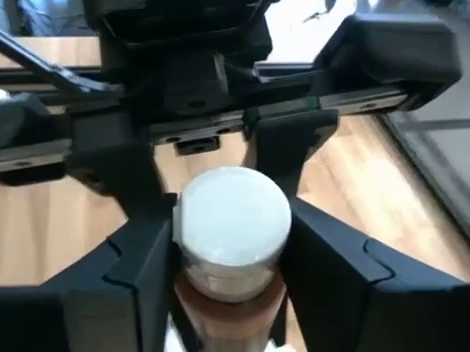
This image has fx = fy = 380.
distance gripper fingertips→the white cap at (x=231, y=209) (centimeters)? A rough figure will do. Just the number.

2

